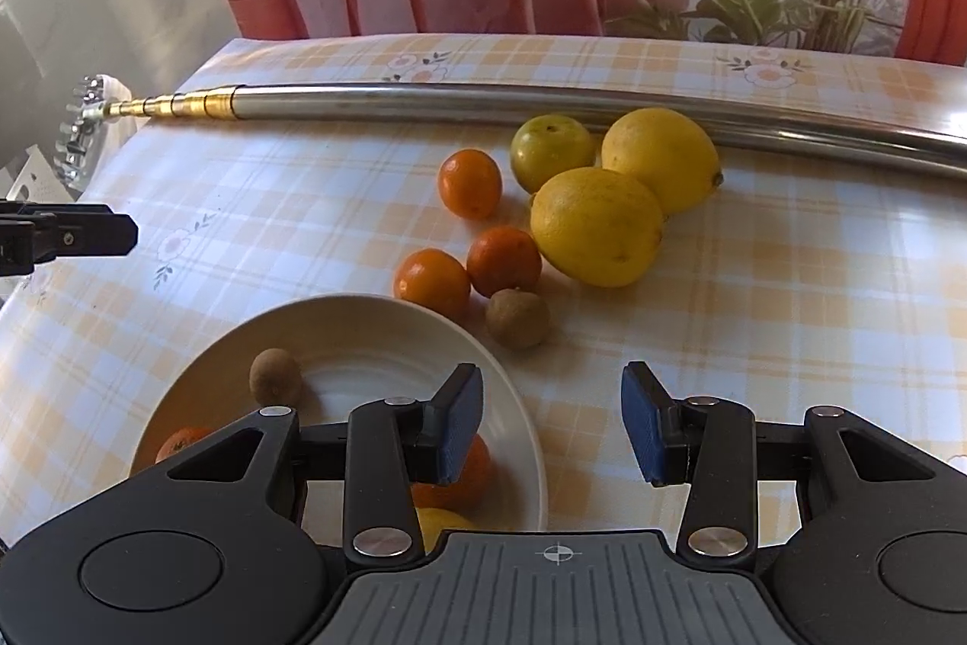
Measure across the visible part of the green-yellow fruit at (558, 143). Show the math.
True span ≈ 4.6 cm
Opposite edges: (511, 166), (587, 130)
Span in the image = √((587 - 511)² + (166 - 130)²) = 84 px
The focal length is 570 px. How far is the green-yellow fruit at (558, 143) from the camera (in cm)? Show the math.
Depth = focal length · true span / span in the image = 570 · 4.6 / 84 = 31.2 cm
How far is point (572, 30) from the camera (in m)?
0.780
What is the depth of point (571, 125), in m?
0.309
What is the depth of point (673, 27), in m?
0.730
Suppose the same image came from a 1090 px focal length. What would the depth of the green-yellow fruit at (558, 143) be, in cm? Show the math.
Depth = focal length · true span / span in the image = 1090 · 4.6 / 84 = 59.7 cm
